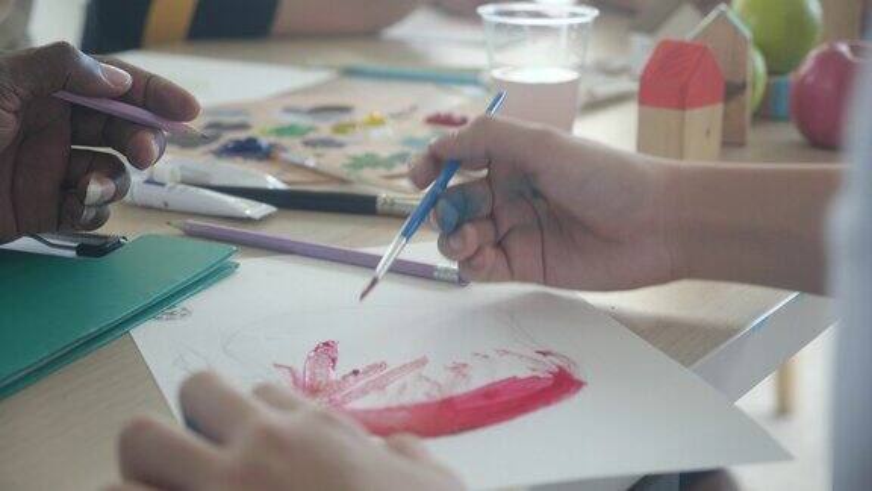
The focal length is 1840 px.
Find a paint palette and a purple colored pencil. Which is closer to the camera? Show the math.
Paint palette: at (333, 131), depth ≈ 135.9 cm
Purple colored pencil: at (315, 250), depth ≈ 112.1 cm
Comparison: 112.1 < 135.9
Answer: purple colored pencil
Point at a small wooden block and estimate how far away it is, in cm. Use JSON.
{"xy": [682, 103], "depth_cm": 125.7}
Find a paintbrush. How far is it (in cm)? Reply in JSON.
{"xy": [423, 209], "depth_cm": 106.6}
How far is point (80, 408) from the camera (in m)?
0.953
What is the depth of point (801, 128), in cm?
134.5
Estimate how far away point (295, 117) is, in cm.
139.9
